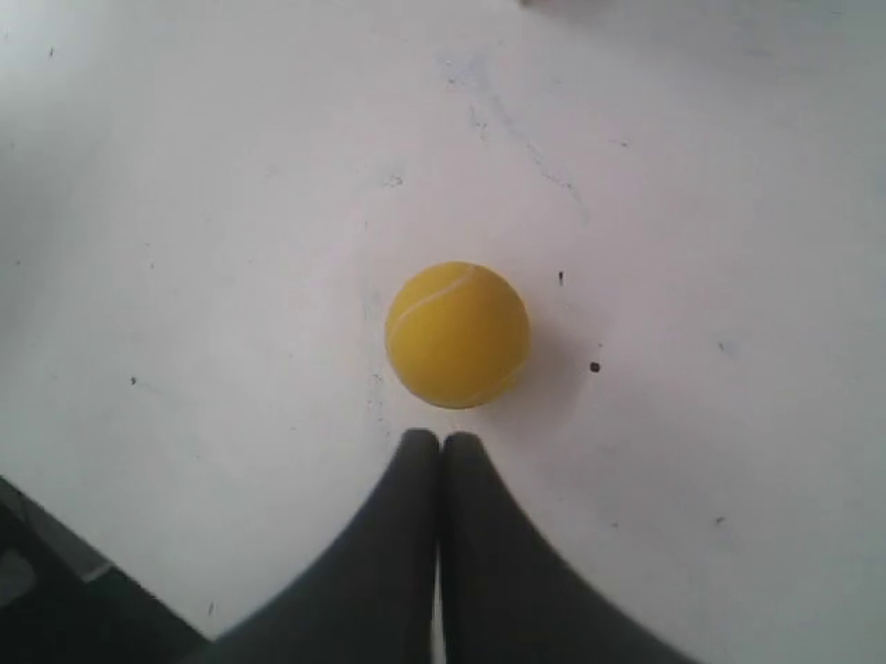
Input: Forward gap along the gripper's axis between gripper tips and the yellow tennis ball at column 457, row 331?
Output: 130 mm
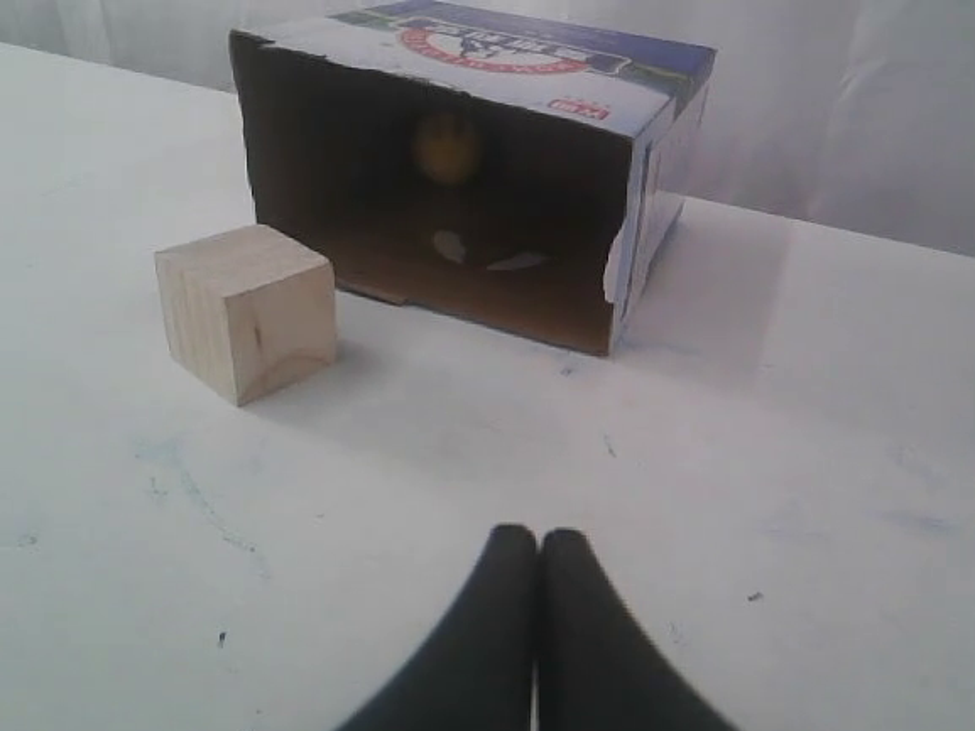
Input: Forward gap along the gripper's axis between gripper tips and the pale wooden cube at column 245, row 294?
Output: 275 mm
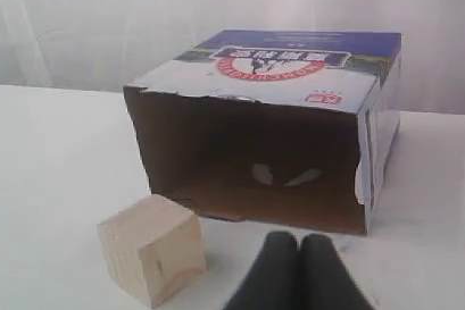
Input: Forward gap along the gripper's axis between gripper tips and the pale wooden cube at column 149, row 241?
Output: 293 mm
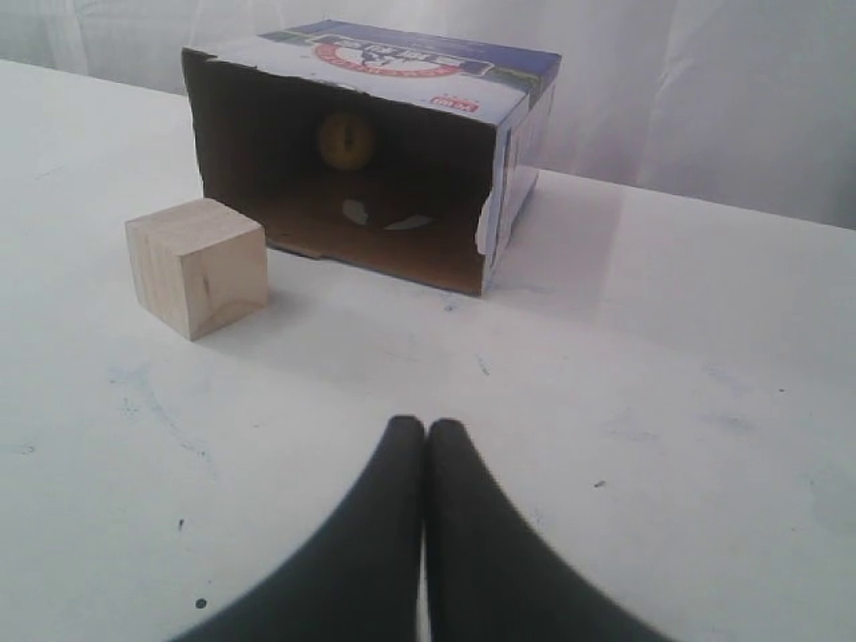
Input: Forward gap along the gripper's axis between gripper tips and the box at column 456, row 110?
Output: 346 mm
